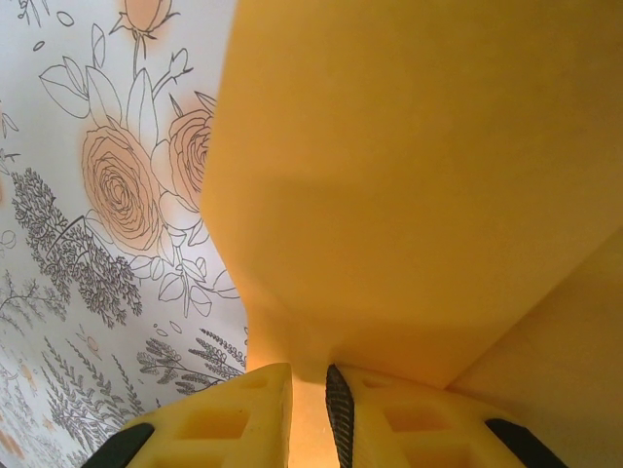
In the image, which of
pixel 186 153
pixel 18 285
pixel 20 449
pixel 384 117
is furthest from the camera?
pixel 20 449

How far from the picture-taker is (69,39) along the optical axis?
0.104 meters

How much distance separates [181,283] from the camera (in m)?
0.114

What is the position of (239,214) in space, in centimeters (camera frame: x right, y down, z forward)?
(-1.7, -0.4, 8.9)

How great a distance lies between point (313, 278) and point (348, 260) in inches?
0.41

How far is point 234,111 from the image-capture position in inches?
3.14

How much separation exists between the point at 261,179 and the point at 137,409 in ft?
0.459

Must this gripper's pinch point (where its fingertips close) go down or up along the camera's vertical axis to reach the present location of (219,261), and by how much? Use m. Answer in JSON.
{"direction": "up", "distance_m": 0.028}

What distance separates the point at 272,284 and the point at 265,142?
0.033 m

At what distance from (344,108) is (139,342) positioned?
0.401 ft

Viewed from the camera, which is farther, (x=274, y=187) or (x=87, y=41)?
(x=87, y=41)

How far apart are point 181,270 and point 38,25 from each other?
0.269 feet

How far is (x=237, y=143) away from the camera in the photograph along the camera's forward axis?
0.269 ft

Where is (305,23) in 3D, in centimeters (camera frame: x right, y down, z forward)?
(-0.2, -3.6, 6.4)

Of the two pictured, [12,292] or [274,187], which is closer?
[274,187]

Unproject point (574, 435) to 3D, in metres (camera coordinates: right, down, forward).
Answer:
(0.045, 0.035, 0.065)

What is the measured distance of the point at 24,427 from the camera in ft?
1.009

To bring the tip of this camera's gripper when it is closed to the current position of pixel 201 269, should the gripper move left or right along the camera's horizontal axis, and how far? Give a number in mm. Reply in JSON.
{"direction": "left", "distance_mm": 33}

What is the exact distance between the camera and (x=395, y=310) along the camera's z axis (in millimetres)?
74

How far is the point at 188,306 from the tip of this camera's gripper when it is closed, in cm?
4.8

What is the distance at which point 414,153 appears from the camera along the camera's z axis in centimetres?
6.2

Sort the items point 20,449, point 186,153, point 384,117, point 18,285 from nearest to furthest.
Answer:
1. point 384,117
2. point 186,153
3. point 18,285
4. point 20,449

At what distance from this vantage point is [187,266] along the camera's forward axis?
11.0cm

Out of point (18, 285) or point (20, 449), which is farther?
point (20, 449)

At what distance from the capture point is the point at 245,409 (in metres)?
0.069

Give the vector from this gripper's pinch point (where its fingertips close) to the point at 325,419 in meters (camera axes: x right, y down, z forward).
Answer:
(0.002, 0.011, 0.003)

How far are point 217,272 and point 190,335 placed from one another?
1.26 inches
